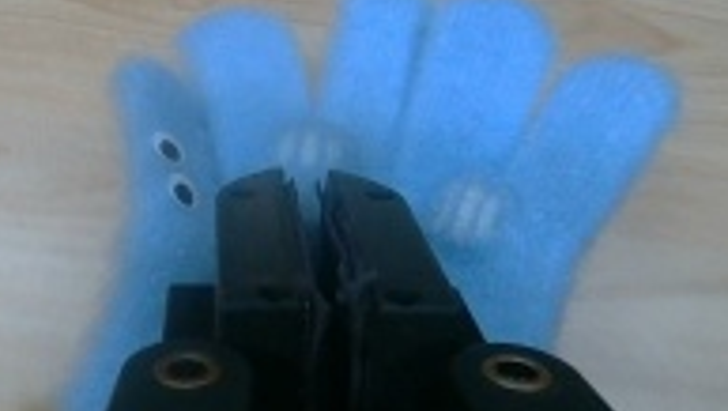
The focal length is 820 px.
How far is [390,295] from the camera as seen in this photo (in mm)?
83

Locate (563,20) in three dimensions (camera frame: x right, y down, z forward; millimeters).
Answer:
(51, -48, 227)

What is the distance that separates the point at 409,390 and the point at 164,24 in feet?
0.517

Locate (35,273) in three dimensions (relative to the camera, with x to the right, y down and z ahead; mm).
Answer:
(-73, 15, 173)

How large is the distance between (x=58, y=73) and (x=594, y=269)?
0.136 metres

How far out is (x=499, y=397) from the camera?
72 millimetres

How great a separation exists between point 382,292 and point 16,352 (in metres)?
0.113

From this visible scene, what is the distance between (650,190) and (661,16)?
5.5cm

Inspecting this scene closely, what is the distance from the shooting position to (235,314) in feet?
0.260

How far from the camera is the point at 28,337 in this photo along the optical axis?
0.166 meters

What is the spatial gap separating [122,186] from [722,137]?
144mm

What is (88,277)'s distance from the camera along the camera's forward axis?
17.5cm

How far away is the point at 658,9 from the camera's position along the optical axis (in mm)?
233

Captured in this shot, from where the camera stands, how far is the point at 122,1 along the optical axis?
21.4cm

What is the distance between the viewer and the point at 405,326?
0.080 meters

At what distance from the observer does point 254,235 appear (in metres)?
0.094

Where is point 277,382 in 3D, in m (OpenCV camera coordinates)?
(-0.009, 0.017, 0.080)
